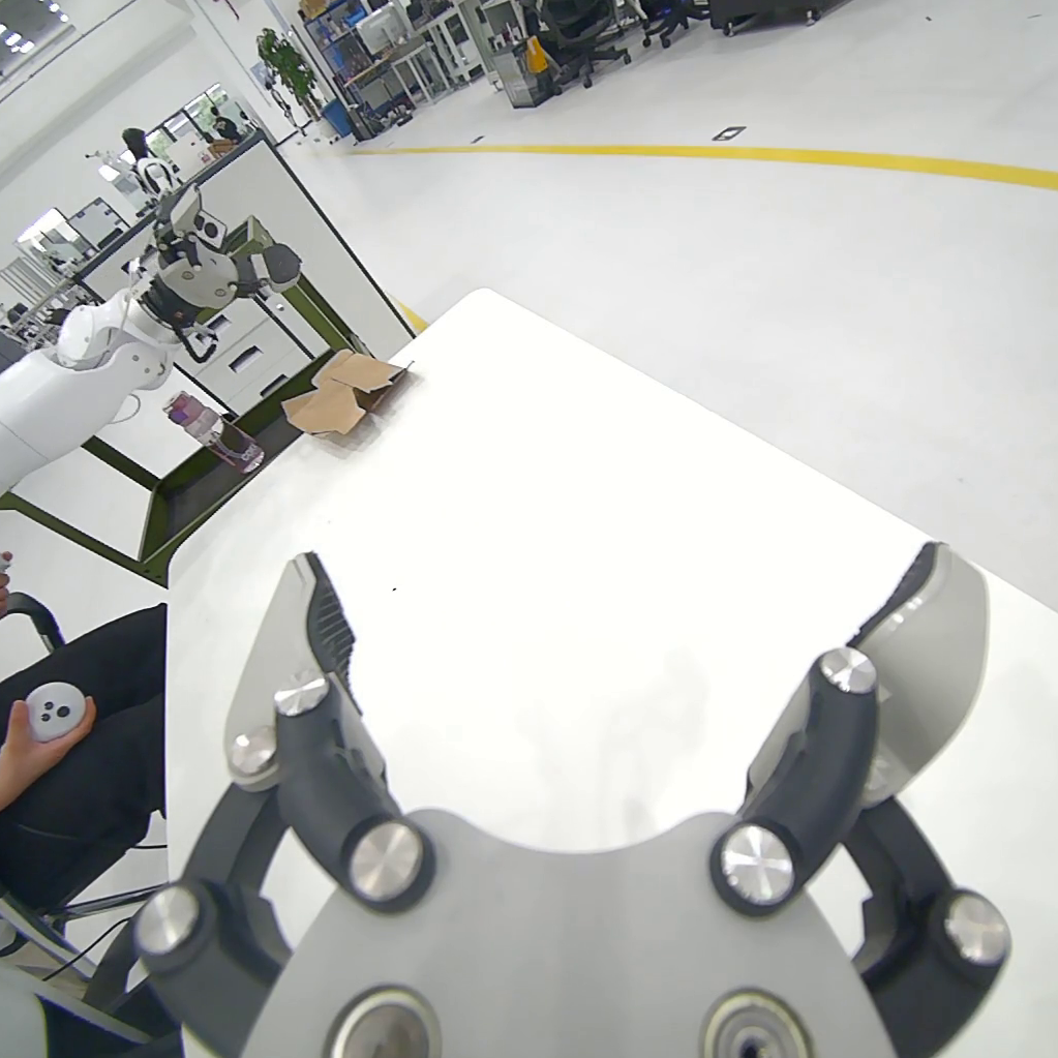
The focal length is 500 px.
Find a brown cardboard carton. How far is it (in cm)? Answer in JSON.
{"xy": [351, 382], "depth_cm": 64.9}
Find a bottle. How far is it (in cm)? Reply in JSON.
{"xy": [185, 412], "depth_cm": 91.6}
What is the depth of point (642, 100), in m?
2.791
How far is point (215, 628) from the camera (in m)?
0.514
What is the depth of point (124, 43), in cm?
368.6
